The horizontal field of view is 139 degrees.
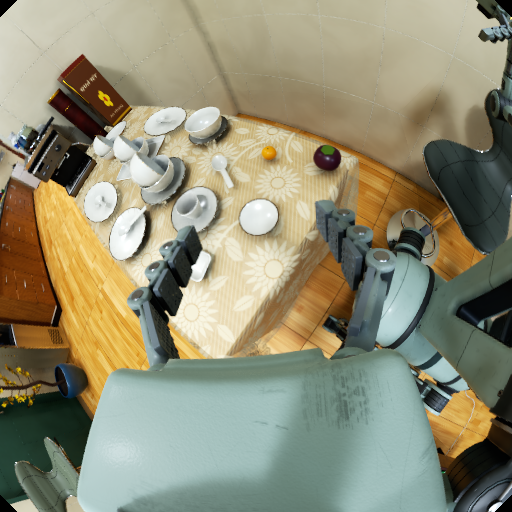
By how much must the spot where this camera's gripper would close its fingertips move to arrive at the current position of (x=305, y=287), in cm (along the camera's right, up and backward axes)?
(26.0, -18.3, -93.0)

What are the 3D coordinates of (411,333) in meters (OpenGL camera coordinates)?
(0.372, -0.185, -0.384)

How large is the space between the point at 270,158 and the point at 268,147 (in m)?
0.026

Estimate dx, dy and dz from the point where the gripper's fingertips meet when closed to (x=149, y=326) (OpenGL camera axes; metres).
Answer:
(-0.045, -0.047, 0.071)

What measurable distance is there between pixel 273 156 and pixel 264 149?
0.025m

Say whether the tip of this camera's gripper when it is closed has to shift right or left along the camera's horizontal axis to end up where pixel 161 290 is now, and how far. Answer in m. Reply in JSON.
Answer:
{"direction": "left", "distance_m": 0.049}

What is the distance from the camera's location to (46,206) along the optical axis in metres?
2.304

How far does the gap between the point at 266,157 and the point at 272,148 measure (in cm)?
2.5

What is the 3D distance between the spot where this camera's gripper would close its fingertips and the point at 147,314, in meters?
0.092

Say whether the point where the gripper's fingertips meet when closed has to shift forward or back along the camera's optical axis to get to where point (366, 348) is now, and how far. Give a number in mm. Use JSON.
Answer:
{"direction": "back", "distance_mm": 90}

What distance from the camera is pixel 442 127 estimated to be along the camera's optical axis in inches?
23.18

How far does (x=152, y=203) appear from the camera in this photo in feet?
1.571

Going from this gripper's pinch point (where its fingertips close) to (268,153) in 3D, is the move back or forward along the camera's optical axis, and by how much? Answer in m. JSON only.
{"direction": "forward", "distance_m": 0.272}

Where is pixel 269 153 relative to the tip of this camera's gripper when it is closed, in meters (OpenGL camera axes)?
(0.030, 0.206, -0.272)

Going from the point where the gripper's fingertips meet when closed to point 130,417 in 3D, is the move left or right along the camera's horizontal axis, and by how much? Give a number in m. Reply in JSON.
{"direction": "left", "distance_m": 0.029}

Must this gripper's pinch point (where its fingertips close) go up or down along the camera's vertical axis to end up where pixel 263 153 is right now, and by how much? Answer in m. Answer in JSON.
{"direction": "up", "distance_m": 0.208}

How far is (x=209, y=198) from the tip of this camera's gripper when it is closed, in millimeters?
335

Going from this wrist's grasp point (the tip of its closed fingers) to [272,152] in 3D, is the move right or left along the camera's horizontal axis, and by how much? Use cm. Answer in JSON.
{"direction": "right", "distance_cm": 3.6}

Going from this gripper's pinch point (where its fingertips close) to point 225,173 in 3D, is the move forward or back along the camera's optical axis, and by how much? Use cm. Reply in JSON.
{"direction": "forward", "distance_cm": 29.6}

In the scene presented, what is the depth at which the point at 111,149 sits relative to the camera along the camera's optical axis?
565 mm
